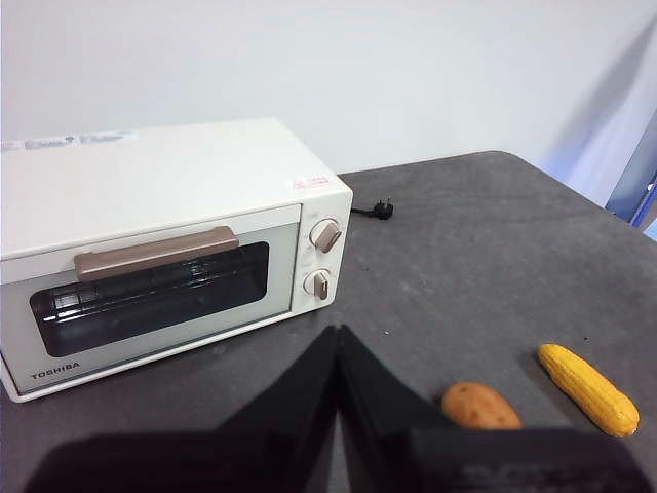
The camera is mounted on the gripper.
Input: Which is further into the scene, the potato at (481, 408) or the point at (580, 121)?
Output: The point at (580, 121), it's more distant.
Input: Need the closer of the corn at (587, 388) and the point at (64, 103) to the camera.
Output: the corn at (587, 388)
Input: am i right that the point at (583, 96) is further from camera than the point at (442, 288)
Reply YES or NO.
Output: YES.
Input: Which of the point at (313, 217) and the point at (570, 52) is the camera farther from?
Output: My answer is the point at (570, 52).
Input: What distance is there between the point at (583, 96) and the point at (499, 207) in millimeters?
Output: My estimate is 543 mm.
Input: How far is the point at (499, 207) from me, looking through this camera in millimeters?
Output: Somewhere near 937 mm.
